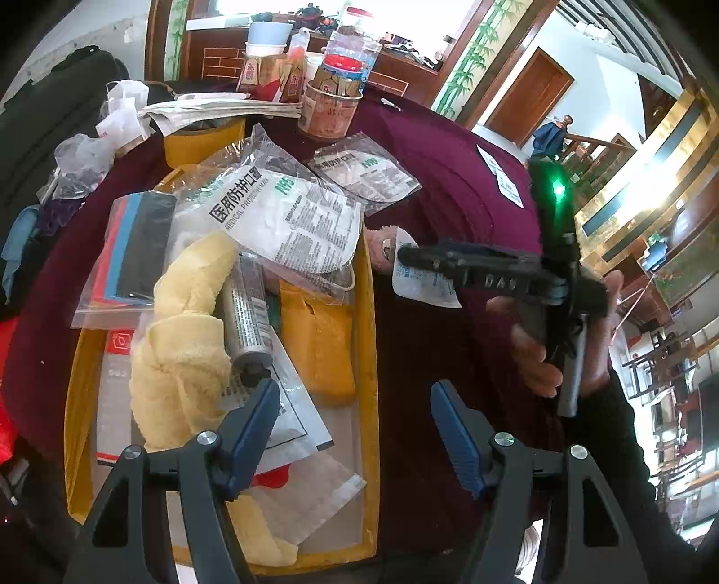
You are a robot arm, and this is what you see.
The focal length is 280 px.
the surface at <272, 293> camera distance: 175 millimeters
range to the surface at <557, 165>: 128 millimeters
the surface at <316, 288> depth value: 188 millimeters
